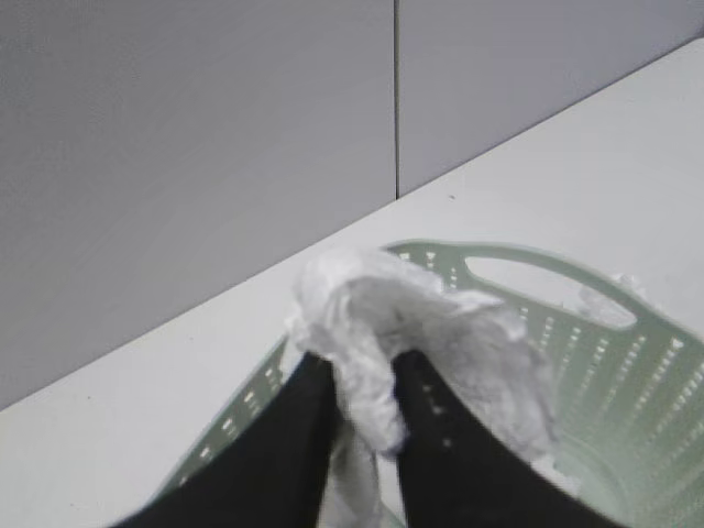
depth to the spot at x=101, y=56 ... 26.3 cm.
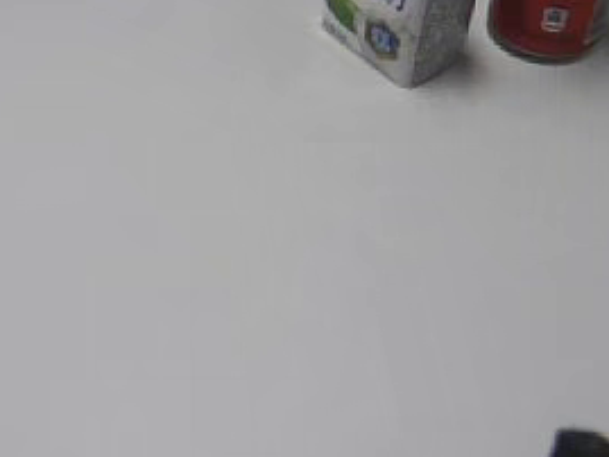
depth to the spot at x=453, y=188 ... 47.3 cm.
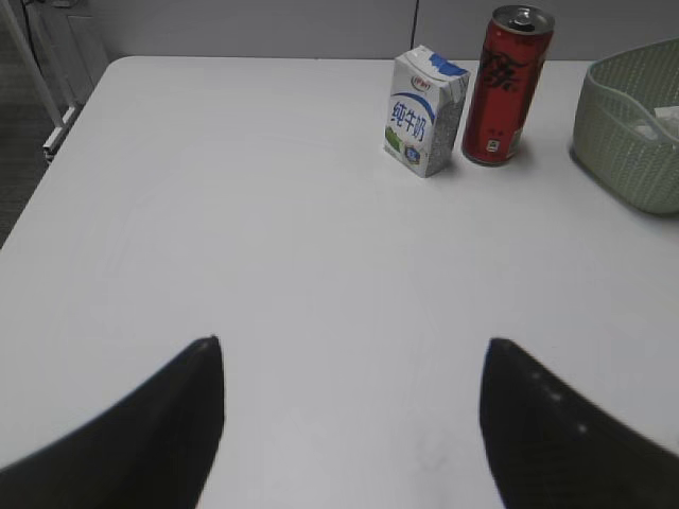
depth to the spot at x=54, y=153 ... 56.7 cm.
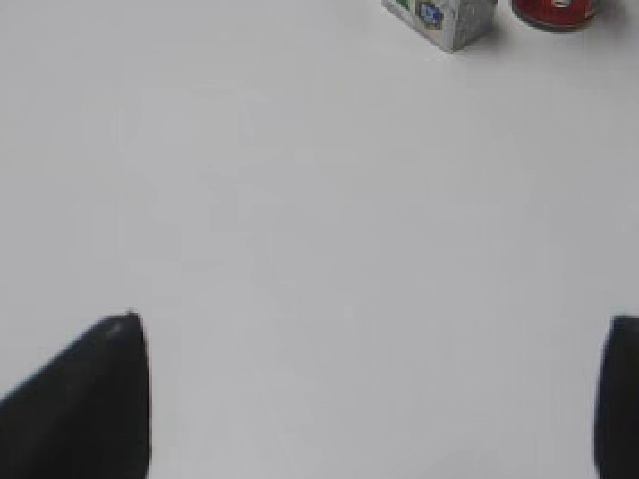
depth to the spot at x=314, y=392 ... 36.9 cm.
